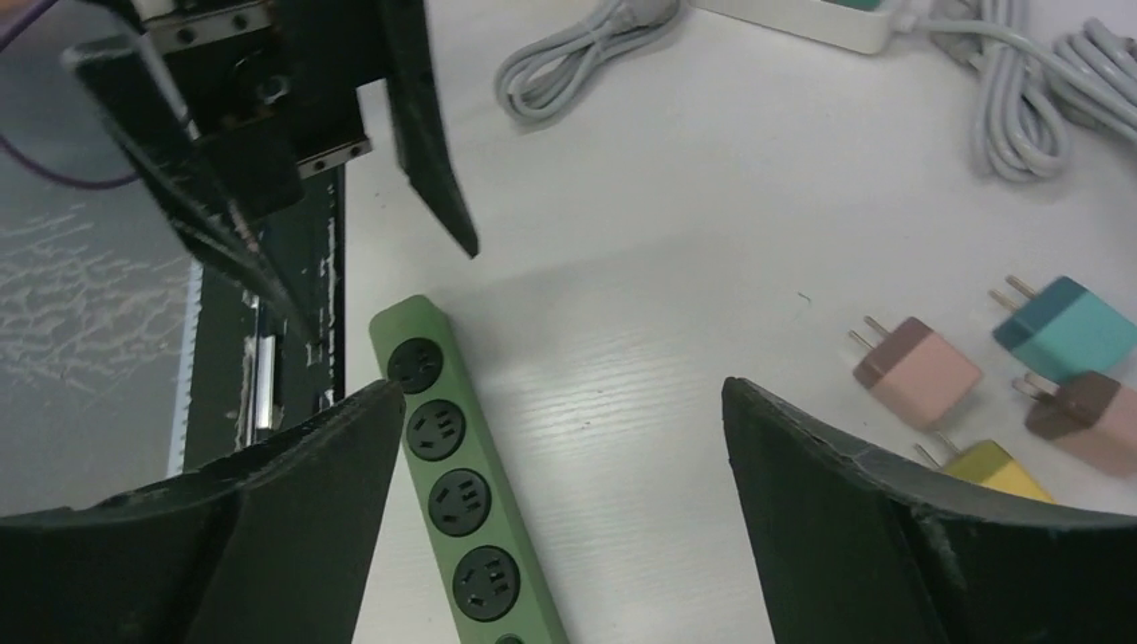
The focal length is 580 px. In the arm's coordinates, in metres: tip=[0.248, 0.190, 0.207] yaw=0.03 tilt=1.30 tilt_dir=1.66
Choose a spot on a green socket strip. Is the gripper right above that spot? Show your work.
Green socket strip: pixel (503, 607)
Where the gripper would land: (637, 489)
Offset right in the picture ≈ -0.067 m
Offset up in the picture ≈ -0.060 m
Picture right, in the arm's axes = (cos(yaw), sin(yaw)) = (cos(0.03), sin(0.03)) = (1.000, 0.030)
Picture up, in the arm's axes = (-sin(yaw), cos(yaw)) = (-0.030, 1.000)
Move = offset right × picture right + offset up × picture up = -0.067 × (1.000, 0.030) + (-0.060) × (-0.030, 1.000) = (-0.065, -0.062) m
Goal = tip + move = (0.248, 0.190) + (-0.065, -0.062) = (0.183, 0.128) m
Distance to move = √((-0.065)² + (-0.062)²) = 0.090 m
Lined up (within 0.02 m)? 0.090 ≥ 0.02, so no
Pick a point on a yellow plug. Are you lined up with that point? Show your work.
Yellow plug: pixel (980, 466)
Where the gripper would land: (637, 489)
Offset right in the picture ≈ 0.167 m
Offset up in the picture ≈ 0.002 m
Picture right, in the arm's axes = (cos(yaw), sin(yaw)) = (cos(0.03), sin(0.03)) = (1.000, 0.030)
Picture up, in the arm's axes = (-sin(yaw), cos(yaw)) = (-0.030, 1.000)
Move = offset right × picture right + offset up × picture up = 0.167 × (1.000, 0.030) + 0.002 × (-0.030, 1.000) = (0.167, 0.007) m
Goal = tip + move = (0.248, 0.190) + (0.167, 0.007) = (0.415, 0.197) m
Distance to move = √(0.167² + 0.007²) = 0.167 m
Lined up (within 0.02 m)? 0.167 ≥ 0.02, so no
